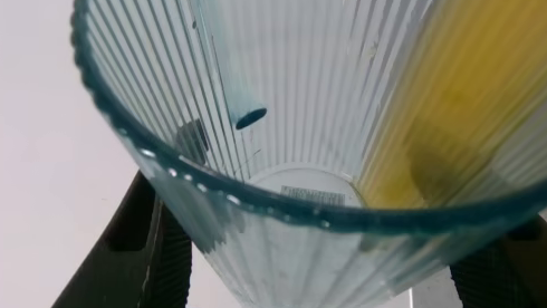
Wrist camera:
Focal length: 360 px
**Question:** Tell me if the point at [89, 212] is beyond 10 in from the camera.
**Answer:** yes

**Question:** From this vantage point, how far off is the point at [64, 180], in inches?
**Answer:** 16.1 in

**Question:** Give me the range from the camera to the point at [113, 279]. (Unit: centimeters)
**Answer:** 6.7 cm

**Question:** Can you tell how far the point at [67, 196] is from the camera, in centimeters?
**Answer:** 41.3 cm

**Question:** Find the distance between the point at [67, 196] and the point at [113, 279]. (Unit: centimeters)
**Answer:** 40.2 cm

